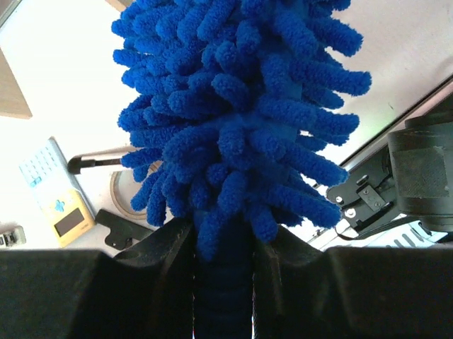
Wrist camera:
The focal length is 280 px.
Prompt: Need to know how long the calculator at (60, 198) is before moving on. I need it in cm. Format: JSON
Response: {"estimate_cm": 15.5}

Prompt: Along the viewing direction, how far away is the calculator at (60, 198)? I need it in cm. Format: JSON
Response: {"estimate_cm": 43.8}

